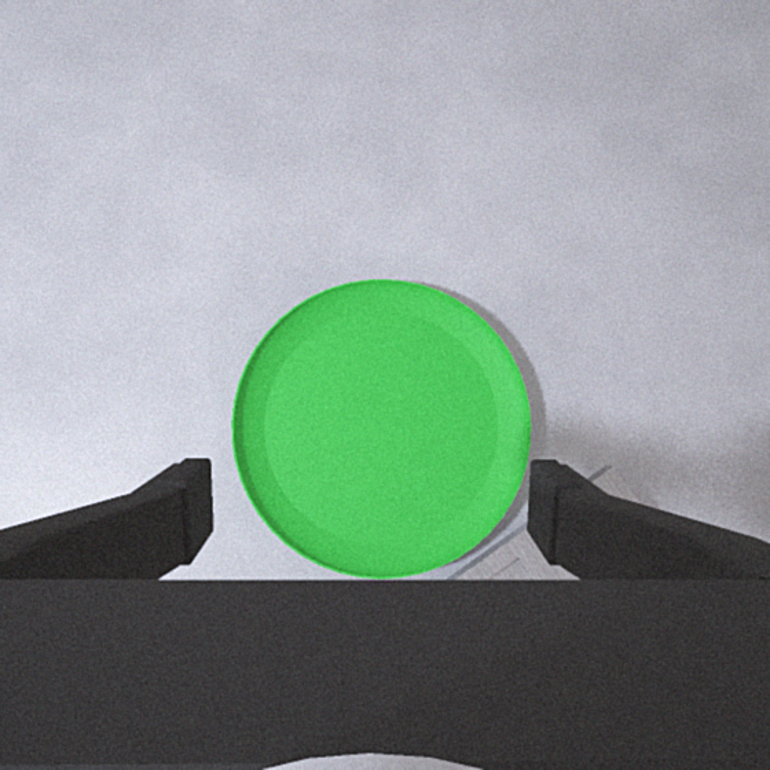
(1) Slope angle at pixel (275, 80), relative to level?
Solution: 0°.
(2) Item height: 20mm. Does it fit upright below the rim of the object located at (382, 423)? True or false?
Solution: False.
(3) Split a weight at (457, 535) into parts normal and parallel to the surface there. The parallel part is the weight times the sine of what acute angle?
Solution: 26°.
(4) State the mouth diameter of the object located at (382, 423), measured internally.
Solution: 155mm.
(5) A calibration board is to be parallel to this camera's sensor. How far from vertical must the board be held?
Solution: 82°.
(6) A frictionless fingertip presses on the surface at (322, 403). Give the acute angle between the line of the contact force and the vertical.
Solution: 0°.
